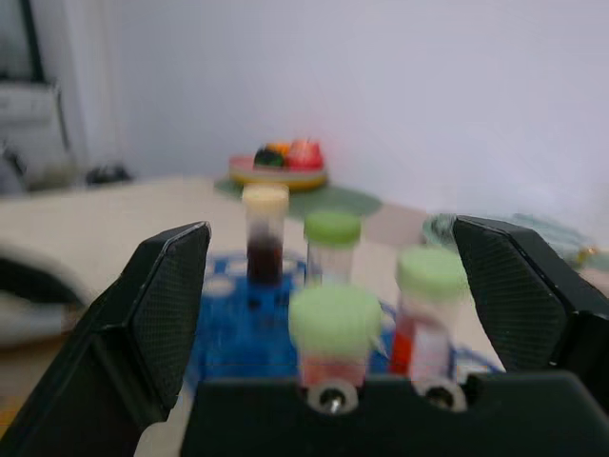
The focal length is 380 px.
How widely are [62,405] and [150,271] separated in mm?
25

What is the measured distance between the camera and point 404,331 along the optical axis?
0.588ft

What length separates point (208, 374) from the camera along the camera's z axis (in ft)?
0.694

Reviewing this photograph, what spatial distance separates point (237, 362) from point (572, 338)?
189mm

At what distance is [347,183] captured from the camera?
744mm

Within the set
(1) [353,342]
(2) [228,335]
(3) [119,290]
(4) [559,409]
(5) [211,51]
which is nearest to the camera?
(4) [559,409]

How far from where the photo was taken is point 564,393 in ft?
0.148

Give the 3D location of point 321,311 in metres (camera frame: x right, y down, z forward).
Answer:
(0.007, 0.029, 0.131)

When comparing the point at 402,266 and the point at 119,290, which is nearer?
the point at 119,290

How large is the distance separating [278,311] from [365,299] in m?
0.134

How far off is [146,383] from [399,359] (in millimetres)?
144

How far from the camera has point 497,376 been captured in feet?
0.159

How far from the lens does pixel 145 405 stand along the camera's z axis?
0.068 meters

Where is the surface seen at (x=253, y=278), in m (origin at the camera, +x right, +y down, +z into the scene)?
(-0.034, 0.037, 0.278)

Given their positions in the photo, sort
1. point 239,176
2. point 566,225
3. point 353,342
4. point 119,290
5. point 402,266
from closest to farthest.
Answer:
1. point 119,290
2. point 353,342
3. point 402,266
4. point 566,225
5. point 239,176

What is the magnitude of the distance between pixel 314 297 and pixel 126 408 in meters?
0.081

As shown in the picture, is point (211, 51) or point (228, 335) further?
point (211, 51)

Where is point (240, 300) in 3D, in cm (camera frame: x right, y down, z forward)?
(-4.3, 5.2, 27.1)

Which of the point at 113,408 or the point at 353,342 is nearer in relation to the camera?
the point at 113,408

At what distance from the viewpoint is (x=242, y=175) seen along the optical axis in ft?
2.255

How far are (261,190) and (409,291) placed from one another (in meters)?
0.142

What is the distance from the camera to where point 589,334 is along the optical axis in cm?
6.1

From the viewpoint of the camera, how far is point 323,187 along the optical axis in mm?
762
